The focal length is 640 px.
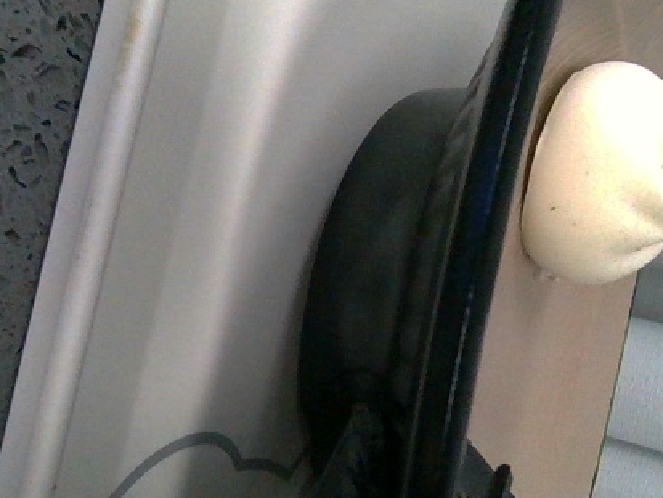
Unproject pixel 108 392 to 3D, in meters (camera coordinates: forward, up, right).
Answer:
(0.090, -0.021, -0.032)

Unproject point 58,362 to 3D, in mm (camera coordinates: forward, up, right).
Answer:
(75, -13, -32)

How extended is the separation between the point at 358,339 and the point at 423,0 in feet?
0.275

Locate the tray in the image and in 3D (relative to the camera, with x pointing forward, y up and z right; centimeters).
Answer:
[235,177], at (10.6, 1.2, -1.6)

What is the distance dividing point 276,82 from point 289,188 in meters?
0.019

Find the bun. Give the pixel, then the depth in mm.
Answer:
(610, 177), 139 mm

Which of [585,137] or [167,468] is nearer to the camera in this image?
[167,468]

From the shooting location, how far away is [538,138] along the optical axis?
146 mm

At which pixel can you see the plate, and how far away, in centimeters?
(490, 209), 6.2 centimeters

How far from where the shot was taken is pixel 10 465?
0.076 meters

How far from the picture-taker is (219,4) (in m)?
0.095

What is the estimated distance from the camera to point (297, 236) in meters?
0.124

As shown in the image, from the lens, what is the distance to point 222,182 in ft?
0.338

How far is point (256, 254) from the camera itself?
0.376ft

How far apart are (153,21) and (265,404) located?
0.075 meters

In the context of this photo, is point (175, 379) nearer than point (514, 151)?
No

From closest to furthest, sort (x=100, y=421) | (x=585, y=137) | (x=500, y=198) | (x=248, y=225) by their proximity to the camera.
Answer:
(x=500, y=198) → (x=100, y=421) → (x=248, y=225) → (x=585, y=137)

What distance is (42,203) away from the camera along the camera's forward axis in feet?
0.272

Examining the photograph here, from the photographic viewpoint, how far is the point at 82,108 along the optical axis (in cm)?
8.2

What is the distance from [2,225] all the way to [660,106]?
133 millimetres
